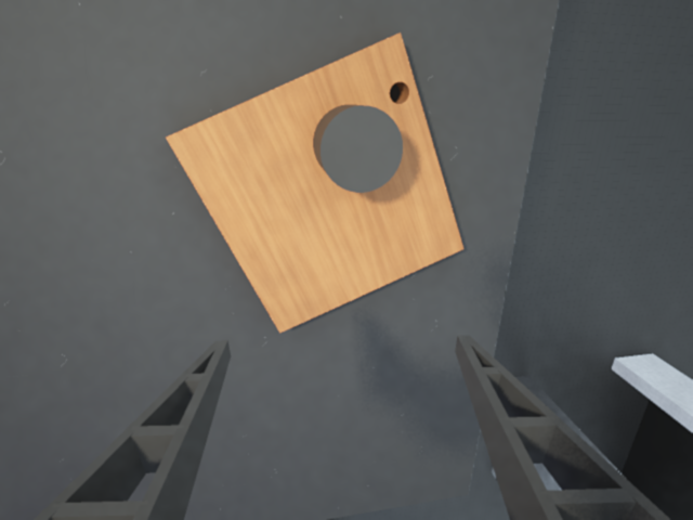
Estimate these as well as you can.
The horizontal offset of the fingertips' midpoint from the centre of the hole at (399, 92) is 11.5 cm.
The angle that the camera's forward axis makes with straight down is 25°.
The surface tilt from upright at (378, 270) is 90°.
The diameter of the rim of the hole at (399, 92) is 1.4 cm.
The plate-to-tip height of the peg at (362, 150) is 4.0 cm.
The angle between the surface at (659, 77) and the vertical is 90°.
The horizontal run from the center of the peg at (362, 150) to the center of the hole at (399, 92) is 4.6 cm.
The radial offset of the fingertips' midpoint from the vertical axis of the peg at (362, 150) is 7.1 cm.
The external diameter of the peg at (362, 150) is 4.9 cm.
